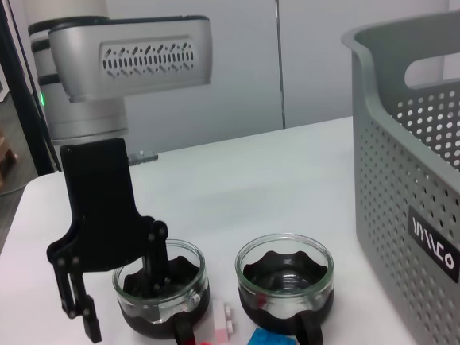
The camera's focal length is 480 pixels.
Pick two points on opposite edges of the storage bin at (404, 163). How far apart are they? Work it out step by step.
Real span ≈ 23.5 cm
Opposite edges: (400, 20), (400, 317)
Span in pixels = 317 - 20 = 297 px
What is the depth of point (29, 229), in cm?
55.5
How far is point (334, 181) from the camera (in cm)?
55.6
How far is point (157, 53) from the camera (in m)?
0.307
